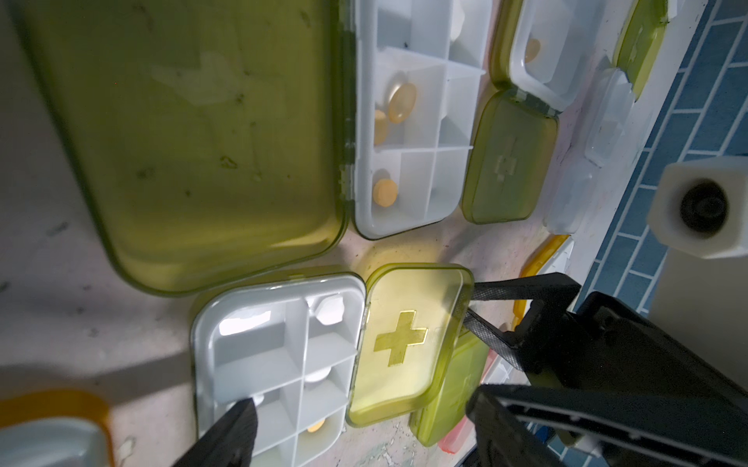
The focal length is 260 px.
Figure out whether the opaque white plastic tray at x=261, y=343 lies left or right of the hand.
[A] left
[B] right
A

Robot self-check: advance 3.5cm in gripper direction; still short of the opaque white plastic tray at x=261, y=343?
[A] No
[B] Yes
A

